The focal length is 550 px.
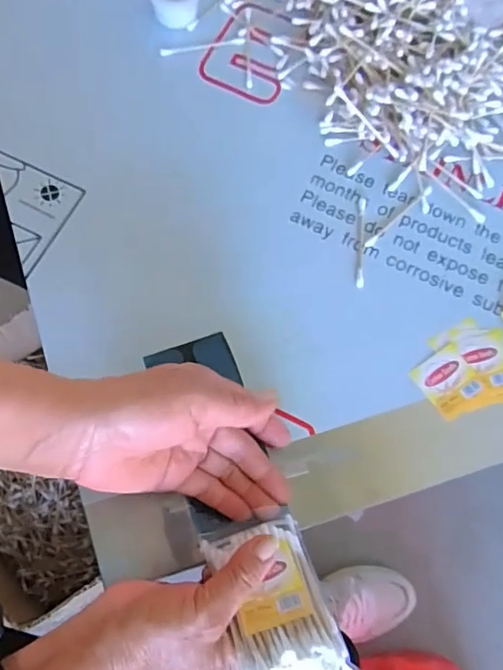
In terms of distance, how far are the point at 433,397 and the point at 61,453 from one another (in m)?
0.25

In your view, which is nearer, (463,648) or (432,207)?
(432,207)

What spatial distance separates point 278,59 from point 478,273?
0.782 ft

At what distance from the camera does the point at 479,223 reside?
1.450ft

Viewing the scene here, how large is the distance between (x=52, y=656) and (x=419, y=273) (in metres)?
0.35

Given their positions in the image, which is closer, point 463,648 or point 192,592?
point 192,592

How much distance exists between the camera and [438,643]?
0.74 m

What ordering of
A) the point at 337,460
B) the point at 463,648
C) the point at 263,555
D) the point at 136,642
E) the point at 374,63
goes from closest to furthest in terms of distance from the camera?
the point at 136,642 → the point at 263,555 → the point at 337,460 → the point at 374,63 → the point at 463,648

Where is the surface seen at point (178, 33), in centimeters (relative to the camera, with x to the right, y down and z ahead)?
(-6.2, -24.7, 49.0)

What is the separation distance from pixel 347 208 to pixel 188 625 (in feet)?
1.04

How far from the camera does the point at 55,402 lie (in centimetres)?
26.1

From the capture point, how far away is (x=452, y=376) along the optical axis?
1.284ft

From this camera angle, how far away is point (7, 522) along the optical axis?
0.66 metres

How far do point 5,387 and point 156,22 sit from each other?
36.8 cm

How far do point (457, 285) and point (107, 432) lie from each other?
28.5cm

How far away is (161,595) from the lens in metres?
0.28

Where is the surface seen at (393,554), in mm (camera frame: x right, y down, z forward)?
(208, 324, 778)

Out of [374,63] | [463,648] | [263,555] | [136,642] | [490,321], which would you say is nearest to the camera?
[136,642]

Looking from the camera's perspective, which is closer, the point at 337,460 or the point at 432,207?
the point at 337,460

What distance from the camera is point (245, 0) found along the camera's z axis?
0.51 metres

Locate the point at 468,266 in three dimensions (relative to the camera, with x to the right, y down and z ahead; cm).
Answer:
(16.1, -4.8, 42.8)

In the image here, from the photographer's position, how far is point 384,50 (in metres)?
0.45

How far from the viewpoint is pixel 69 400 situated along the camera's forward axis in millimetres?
263
